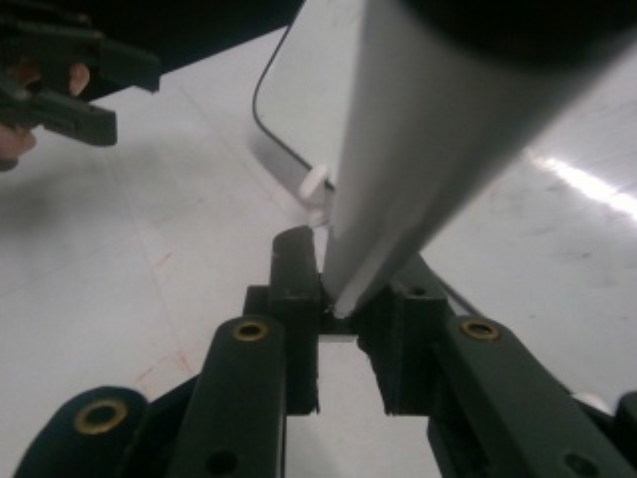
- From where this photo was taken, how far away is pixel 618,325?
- about 146mm
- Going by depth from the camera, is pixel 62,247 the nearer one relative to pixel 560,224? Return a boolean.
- false
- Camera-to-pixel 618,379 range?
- about 143mm
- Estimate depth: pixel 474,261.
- about 184mm
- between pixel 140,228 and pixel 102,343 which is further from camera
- pixel 140,228
